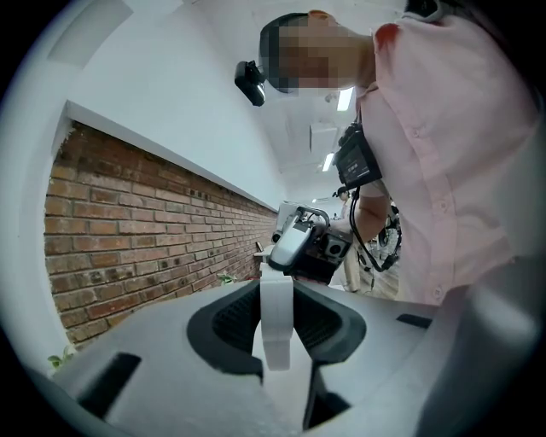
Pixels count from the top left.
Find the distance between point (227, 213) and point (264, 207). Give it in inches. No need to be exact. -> Roughly 48 in.
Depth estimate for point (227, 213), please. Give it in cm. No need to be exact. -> Roughly 113 cm.
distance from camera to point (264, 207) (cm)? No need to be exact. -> Roughly 232 cm.
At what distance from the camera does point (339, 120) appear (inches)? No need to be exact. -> Roughly 91 in.
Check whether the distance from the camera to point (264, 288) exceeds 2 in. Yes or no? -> Yes.
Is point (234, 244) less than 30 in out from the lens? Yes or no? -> No.
